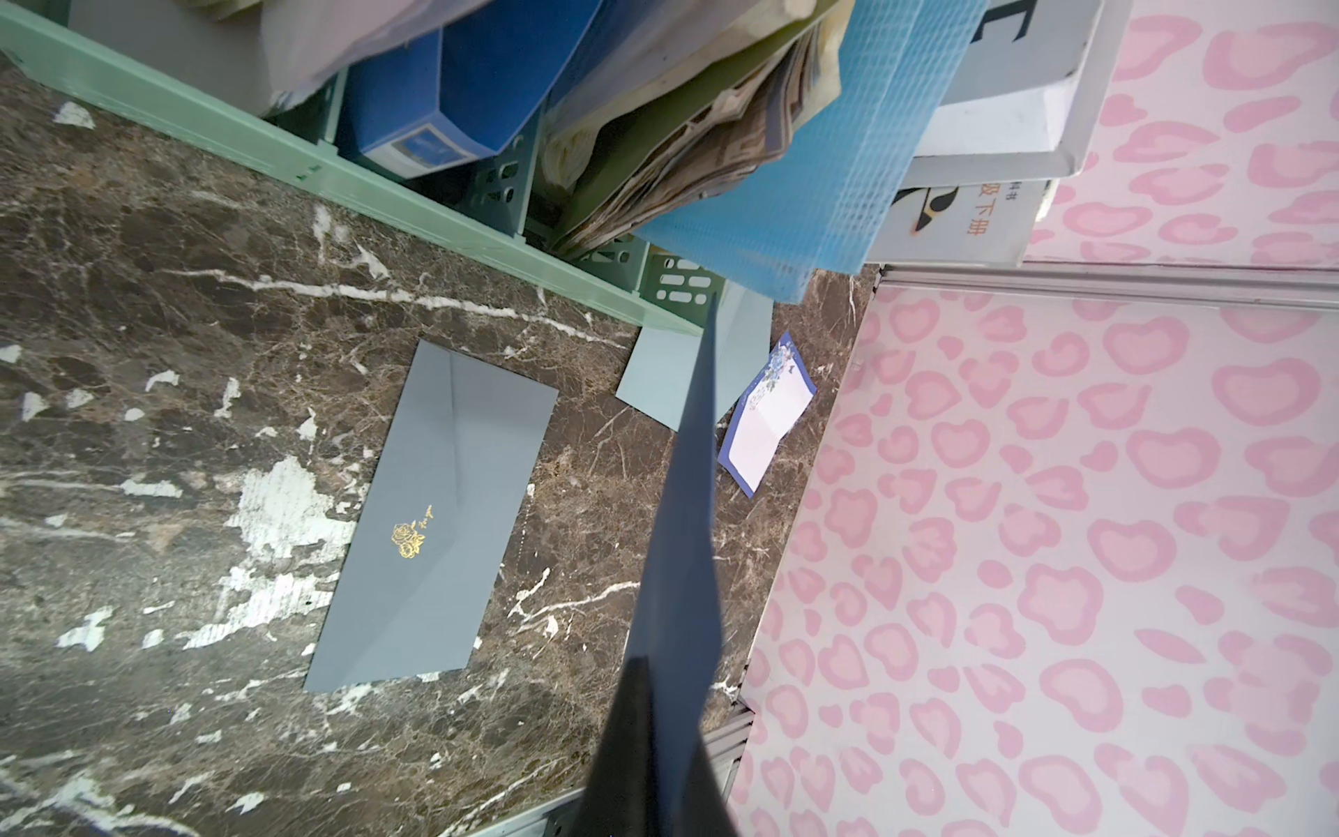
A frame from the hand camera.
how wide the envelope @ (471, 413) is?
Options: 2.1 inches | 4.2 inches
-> 4.2 inches
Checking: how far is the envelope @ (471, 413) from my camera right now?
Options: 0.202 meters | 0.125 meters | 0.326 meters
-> 0.326 meters
